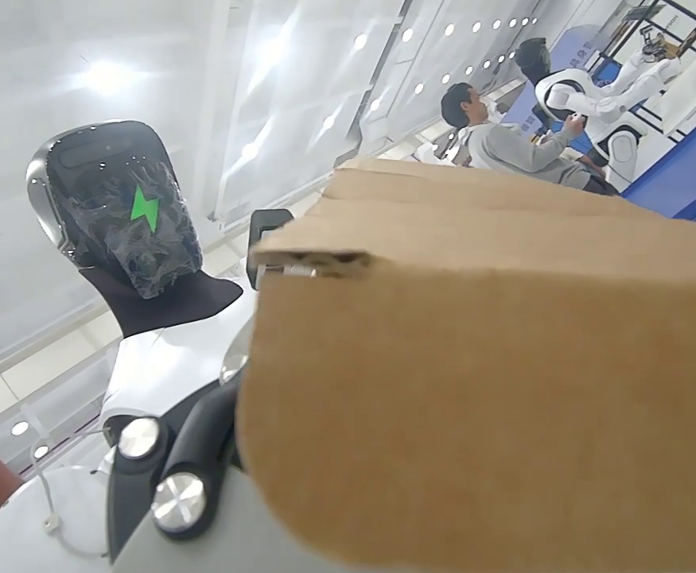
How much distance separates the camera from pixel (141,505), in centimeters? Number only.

6.4

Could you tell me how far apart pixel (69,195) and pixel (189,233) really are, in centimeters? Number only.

14.9

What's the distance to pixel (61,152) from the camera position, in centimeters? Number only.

37.3

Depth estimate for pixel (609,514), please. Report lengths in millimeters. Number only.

54

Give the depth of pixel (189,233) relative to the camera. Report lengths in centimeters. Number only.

48.8

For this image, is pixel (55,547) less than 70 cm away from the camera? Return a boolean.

True

